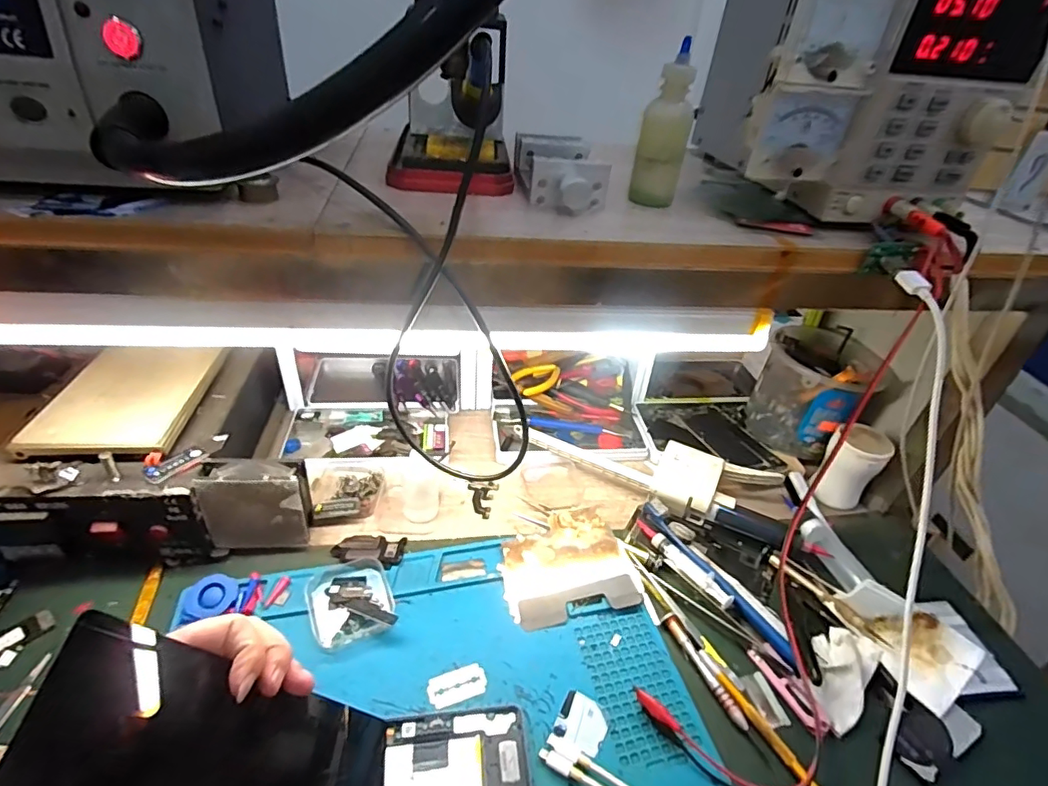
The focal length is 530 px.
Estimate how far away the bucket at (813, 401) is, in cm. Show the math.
Endpoints: (845, 327), (775, 453)
True span ≈ 16.9 cm
Span in pixels = √((845 − 775)² + (453 − 327)²) = 144 px
Distance = focal length × true span / span in pixels = 530 × 16.9 / 144 = 62.2 cm
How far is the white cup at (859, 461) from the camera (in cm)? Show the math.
Endpoints: (874, 428), (821, 503)
True span ≈ 9.8 cm
Span in pixels = √((874 − 821)² + (503 − 428)²) = 92 px
Distance = focal length × true span / span in pixels = 530 × 9.8 / 92 = 56.5 cm
